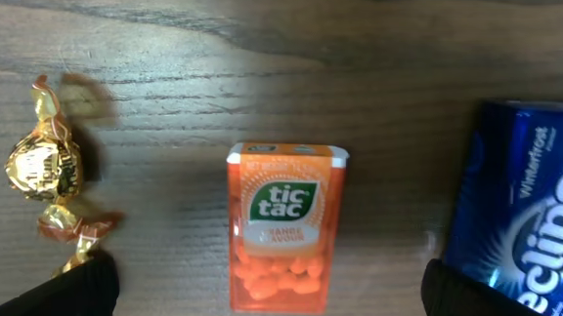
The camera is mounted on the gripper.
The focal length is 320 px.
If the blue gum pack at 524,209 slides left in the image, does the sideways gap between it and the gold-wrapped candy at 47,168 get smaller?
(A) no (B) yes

B

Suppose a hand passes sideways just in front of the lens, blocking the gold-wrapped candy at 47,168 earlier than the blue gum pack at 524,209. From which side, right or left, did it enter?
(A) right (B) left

B

